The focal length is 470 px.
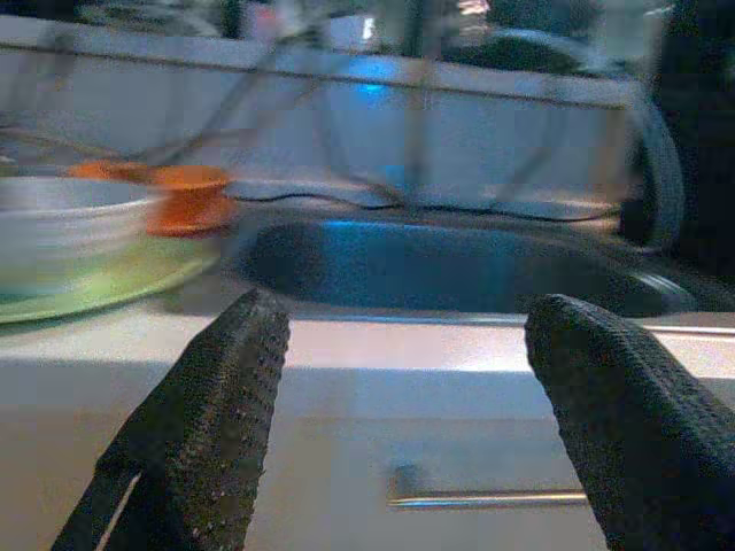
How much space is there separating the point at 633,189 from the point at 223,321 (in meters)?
0.707

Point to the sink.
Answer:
(438, 265)

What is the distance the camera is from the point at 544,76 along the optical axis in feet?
2.370

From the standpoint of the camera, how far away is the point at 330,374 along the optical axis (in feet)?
0.882

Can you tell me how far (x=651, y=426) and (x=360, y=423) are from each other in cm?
23.4

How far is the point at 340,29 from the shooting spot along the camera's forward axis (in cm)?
65.0

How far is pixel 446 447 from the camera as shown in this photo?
0.964 ft

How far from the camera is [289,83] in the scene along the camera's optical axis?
685 mm

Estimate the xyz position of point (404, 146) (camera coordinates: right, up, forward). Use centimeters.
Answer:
(5.4, 20.6, 73.4)

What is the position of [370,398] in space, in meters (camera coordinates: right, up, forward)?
(0.000, -0.073, 0.274)

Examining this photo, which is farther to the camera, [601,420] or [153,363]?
[153,363]

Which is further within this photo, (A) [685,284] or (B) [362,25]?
(B) [362,25]

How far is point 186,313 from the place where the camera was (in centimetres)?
31.8

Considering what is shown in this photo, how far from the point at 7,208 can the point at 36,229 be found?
125 mm

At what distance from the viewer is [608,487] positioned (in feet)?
0.236

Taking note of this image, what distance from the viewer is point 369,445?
0.289 m

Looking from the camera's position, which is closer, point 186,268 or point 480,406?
point 480,406

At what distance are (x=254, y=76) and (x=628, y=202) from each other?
1.878ft

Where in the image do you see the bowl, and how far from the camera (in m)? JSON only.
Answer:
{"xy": [57, 234], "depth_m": 0.288}
